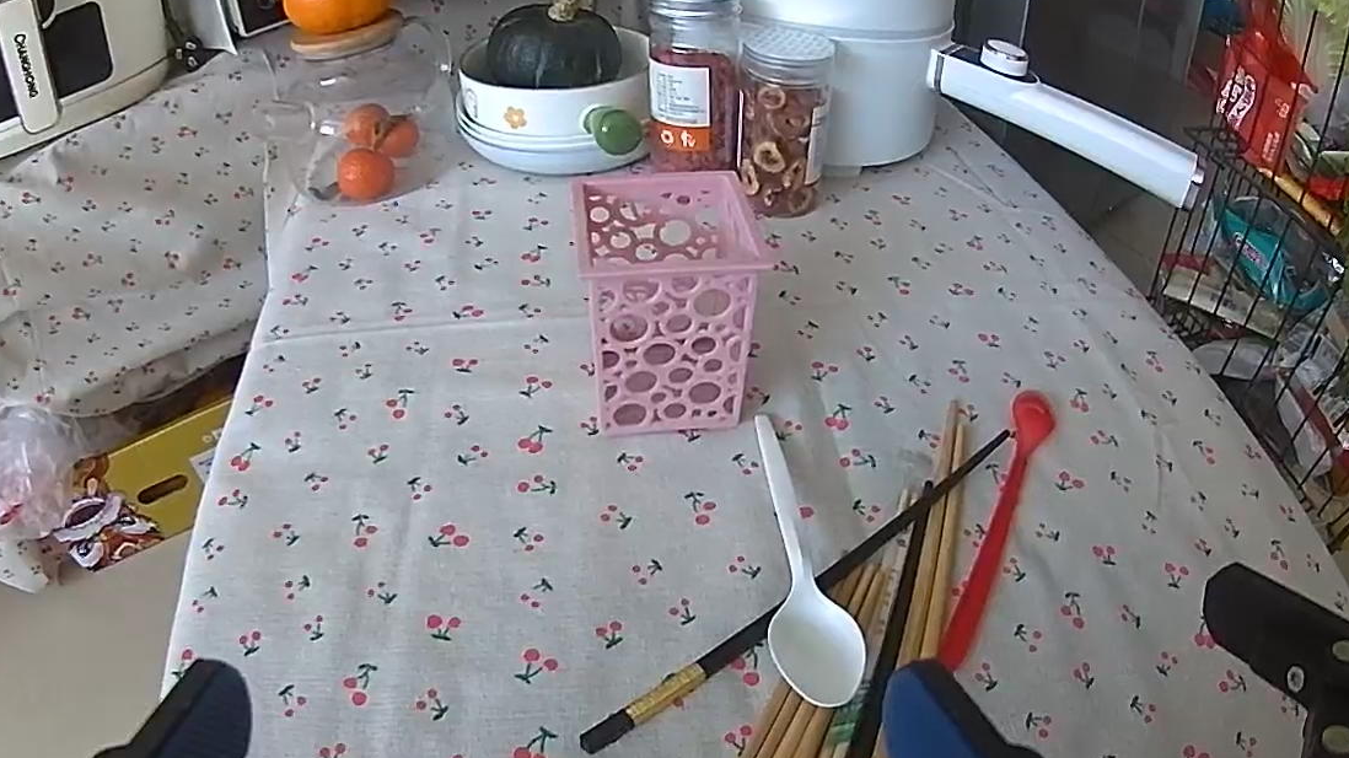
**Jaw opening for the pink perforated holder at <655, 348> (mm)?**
68 millimeters.

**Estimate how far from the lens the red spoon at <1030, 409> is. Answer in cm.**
34.0 centimeters.

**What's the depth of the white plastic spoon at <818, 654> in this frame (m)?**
0.264 meters.

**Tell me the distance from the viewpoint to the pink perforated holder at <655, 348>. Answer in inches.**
12.6 inches.

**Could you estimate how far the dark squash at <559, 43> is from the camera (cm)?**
47.3 centimeters.

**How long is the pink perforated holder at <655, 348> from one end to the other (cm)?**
11.9 centimeters.

